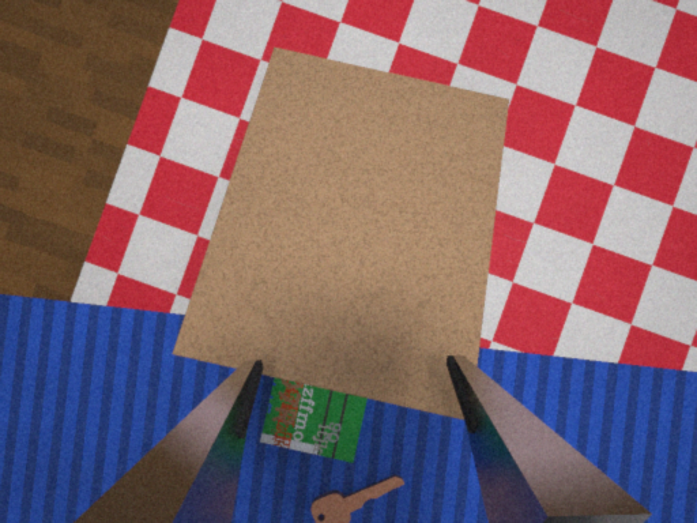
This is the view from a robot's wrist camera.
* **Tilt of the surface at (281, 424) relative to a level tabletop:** 0°
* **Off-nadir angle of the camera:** 0°
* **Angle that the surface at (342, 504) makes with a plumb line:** 86°
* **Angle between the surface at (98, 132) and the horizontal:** 0°
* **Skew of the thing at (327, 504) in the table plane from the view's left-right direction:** 23°
